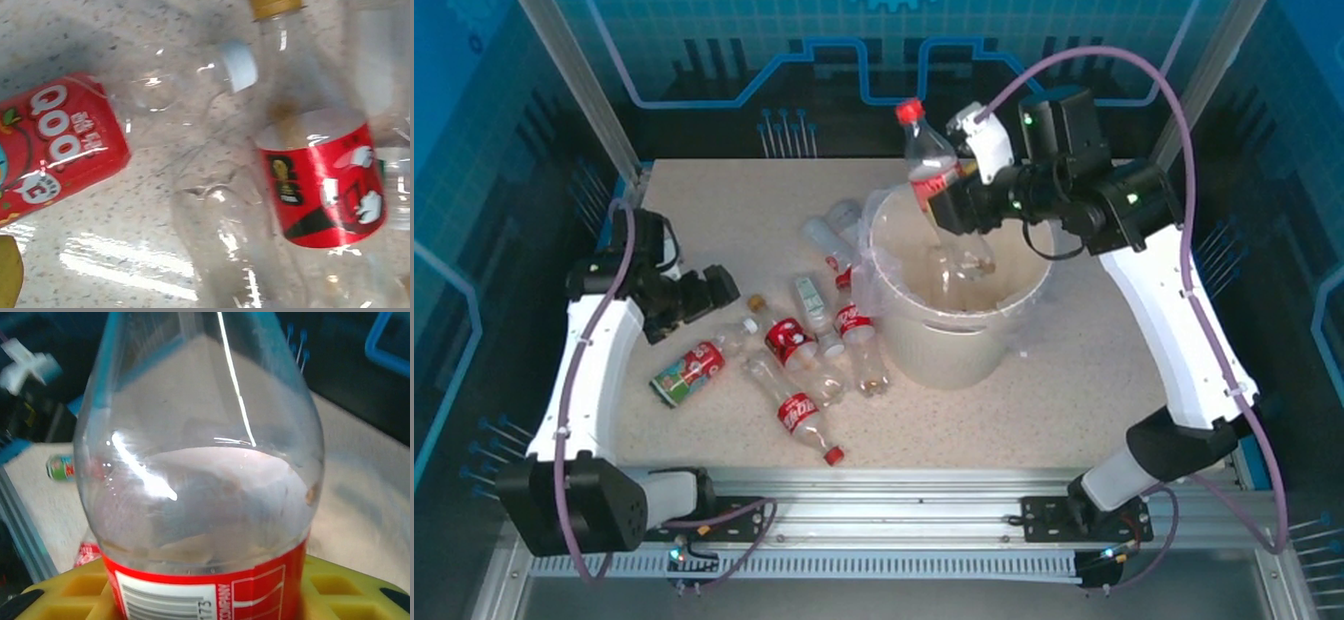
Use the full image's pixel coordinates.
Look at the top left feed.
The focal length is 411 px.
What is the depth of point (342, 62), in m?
0.296
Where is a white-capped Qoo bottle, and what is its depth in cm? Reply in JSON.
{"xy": [2, 163], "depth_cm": 18.8}
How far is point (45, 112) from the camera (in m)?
0.196
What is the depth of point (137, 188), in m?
0.269
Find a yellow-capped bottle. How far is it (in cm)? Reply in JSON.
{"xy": [316, 174], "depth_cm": 22.6}
